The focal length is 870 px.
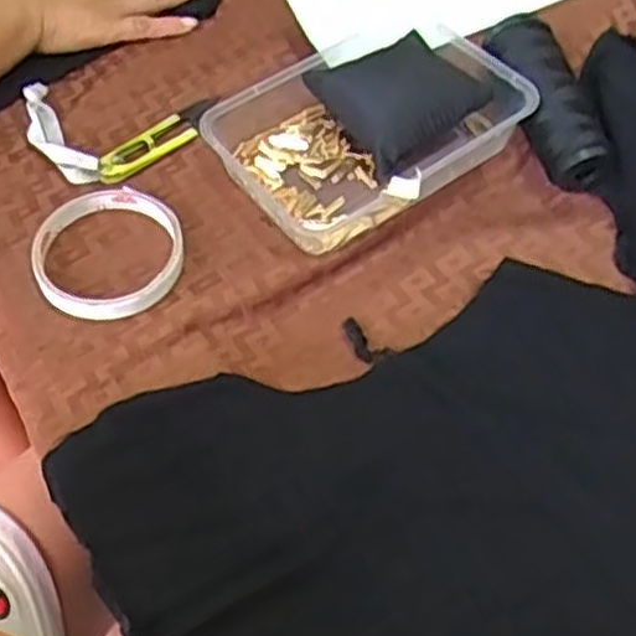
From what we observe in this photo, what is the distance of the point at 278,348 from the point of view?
1.542 feet

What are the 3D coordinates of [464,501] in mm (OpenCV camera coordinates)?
(67, 85, 419)

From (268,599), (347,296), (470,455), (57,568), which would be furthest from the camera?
(57,568)

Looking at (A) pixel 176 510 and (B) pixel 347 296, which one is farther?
(B) pixel 347 296

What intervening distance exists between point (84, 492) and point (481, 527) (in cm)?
18.6

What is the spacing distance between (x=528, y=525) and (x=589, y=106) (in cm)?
24.8

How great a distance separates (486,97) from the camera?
1.725 ft

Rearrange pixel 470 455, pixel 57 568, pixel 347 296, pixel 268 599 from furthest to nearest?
pixel 57 568
pixel 347 296
pixel 470 455
pixel 268 599

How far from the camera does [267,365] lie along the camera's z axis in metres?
0.46

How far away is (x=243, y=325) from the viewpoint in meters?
0.47

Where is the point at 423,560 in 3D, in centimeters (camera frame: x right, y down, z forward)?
(4.7, 10.9, 40.3)

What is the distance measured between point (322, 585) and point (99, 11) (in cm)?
41.6

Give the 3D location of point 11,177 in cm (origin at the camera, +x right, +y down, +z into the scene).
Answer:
(-18.7, -8.5, 51.4)

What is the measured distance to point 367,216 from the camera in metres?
0.50

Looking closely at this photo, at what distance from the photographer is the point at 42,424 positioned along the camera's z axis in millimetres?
434

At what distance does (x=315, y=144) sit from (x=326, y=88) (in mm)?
35

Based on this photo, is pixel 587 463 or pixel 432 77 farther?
pixel 432 77

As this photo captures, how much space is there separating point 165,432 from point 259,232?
134 mm

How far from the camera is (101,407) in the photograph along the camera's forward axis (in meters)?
0.44

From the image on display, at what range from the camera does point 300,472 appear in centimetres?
42.1

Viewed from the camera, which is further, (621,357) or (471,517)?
(621,357)

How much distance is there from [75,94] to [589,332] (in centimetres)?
35.3

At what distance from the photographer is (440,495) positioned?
41.9cm
